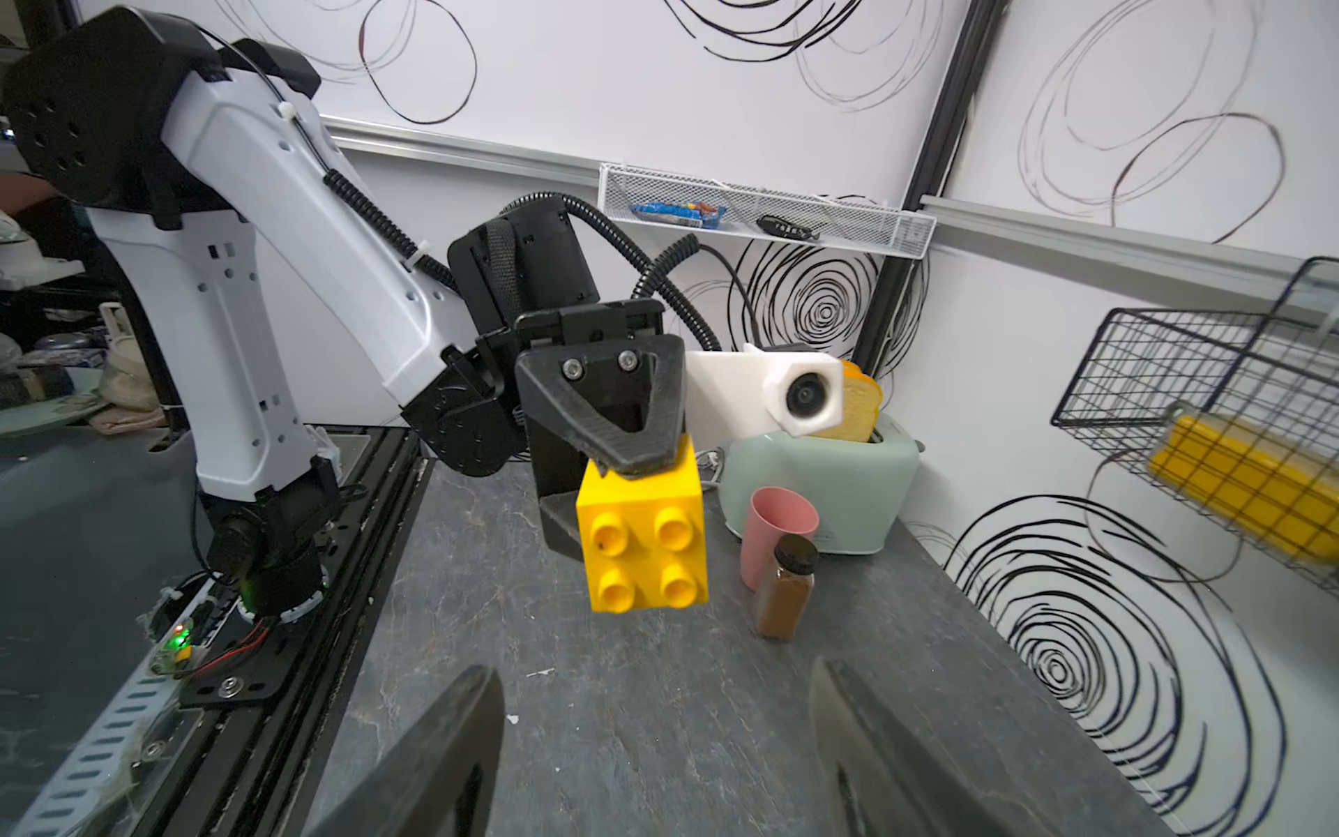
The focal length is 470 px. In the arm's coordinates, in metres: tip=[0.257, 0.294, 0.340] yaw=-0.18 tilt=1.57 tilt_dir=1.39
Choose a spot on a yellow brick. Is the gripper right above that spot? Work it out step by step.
Yellow brick: at (644, 538)
Going straight down, the gripper lands: below the picture
Offset right in the picture ≈ -0.005 m
Offset up in the picture ≈ 0.030 m
Picture right, in the arm's axes = (cos(yaw), sin(yaw)) = (cos(-0.18), sin(-0.18)) = (0.984, -0.179)
Picture up, in the arm's axes = (-sin(yaw), cos(yaw)) = (0.179, 0.984)
Move = offset right × picture right + offset up × picture up = -0.005 × (0.984, -0.179) + 0.030 × (0.179, 0.984) = (0.000, 0.030) m
Goal = tip + move = (0.257, 0.294) + (0.000, 0.030) = (0.257, 0.324) m
Distance to move = √(0.000² + 0.030²) = 0.030 m
Lined up (within 0.02 m)? 0.030 ≥ 0.02, so no
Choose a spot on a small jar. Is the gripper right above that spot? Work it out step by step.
Small jar: at (788, 573)
Going straight down, the gripper lands: below the picture
Offset right in the picture ≈ 0.173 m
Offset up in the picture ≈ 0.297 m
Picture right, in the arm's axes = (cos(yaw), sin(yaw)) = (cos(-0.18), sin(-0.18)) = (0.984, -0.179)
Picture up, in the arm's axes = (-sin(yaw), cos(yaw)) = (0.179, 0.984)
Move = offset right × picture right + offset up × picture up = 0.173 × (0.984, -0.179) + 0.297 × (0.179, 0.984) = (0.223, 0.261) m
Goal = tip + move = (0.257, 0.294) + (0.223, 0.261) = (0.480, 0.555) m
Distance to move = √(0.223² + 0.261²) = 0.343 m
Lined up (within 0.02 m)? 0.343 ≥ 0.02, so no
